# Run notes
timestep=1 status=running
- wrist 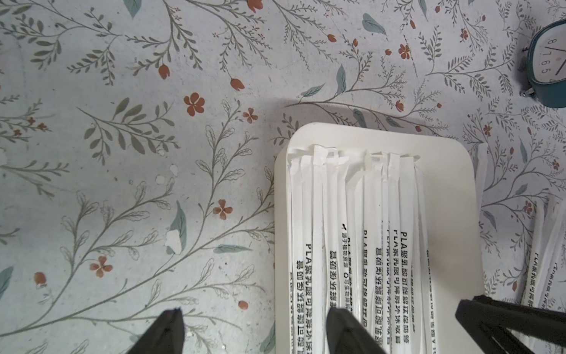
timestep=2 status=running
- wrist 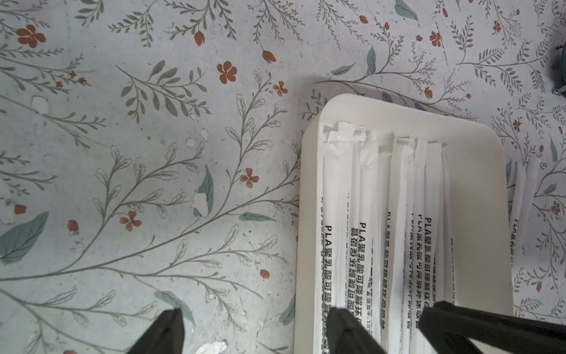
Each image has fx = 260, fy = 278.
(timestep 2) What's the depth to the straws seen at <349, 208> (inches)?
8.3
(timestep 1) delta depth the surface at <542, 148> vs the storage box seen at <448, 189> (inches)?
4.4
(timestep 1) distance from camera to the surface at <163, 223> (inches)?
6.9
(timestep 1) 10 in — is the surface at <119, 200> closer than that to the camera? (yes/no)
Yes
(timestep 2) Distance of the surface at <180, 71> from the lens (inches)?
7.2
